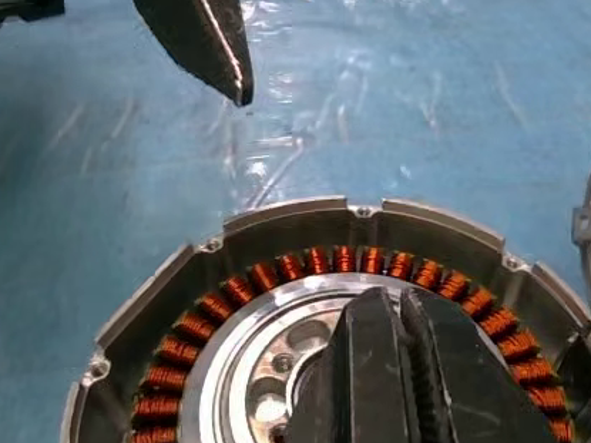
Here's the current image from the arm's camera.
[INFO] extra camera distance the spot at pixel (564, 70) compared to the spot at pixel (272, 210): 11.5 cm.
[INFO] the spot at pixel (164, 248) depth (from camera): 16.7 cm.
[INFO] viewer distance to the spot at pixel (328, 426): 6.5 cm.
[INFO] the spot at pixel (7, 194) z-depth: 18.7 cm.
[INFO] depth reading for the spot at pixel (27, 359): 14.0 cm.
[INFO] measured depth of the spot at pixel (445, 163): 19.2 cm.
[INFO] Euclidean the spot at pixel (27, 359)–the spot at pixel (445, 163): 13.9 cm.
